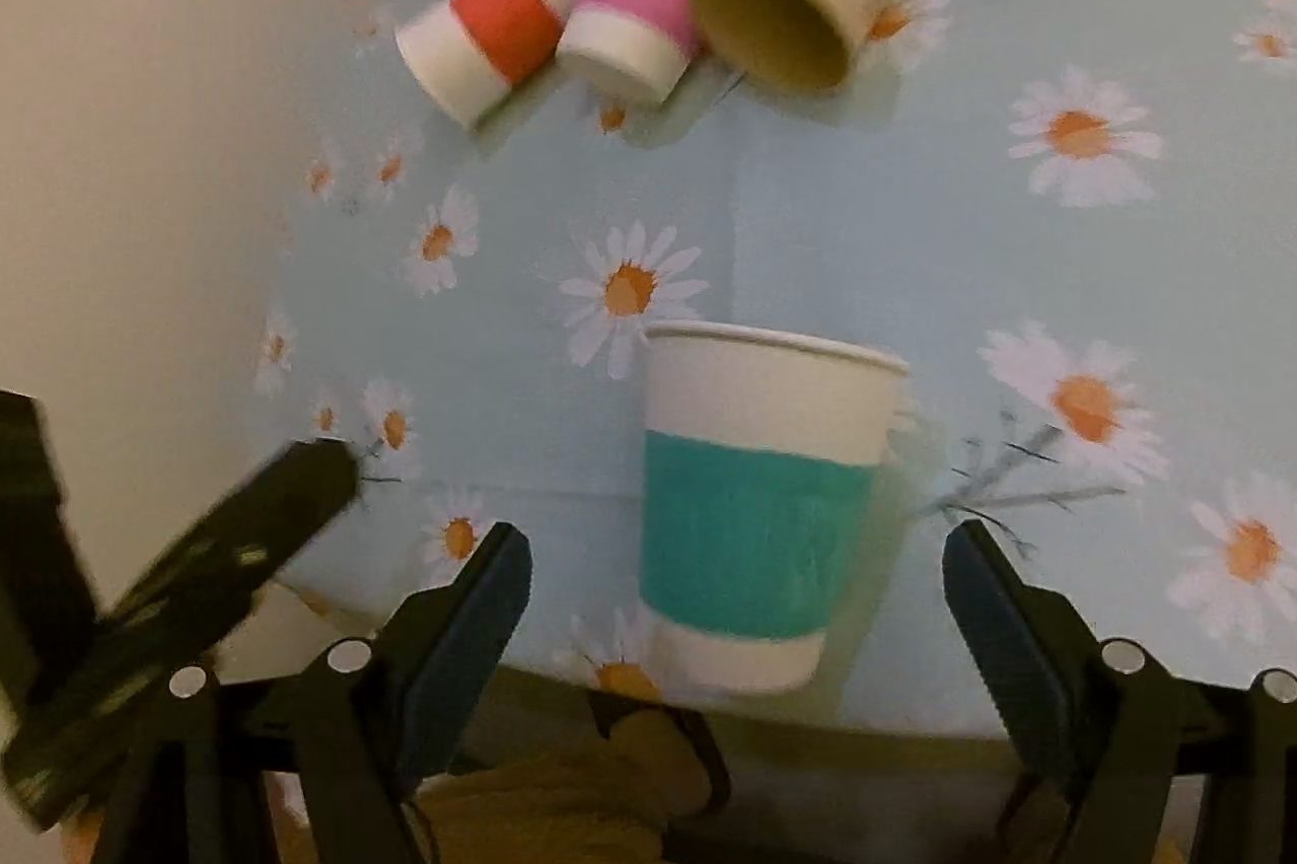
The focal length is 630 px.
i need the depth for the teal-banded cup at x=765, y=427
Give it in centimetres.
14.0
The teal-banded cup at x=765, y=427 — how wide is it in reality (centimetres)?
5.6
